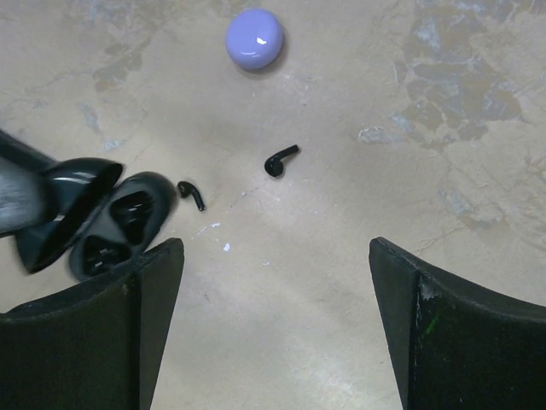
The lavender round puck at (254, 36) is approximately 5 centimeters in width.
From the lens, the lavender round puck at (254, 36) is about 27 centimeters away.
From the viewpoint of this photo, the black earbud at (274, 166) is 27 centimeters away.
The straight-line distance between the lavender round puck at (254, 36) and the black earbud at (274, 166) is 11 centimeters.
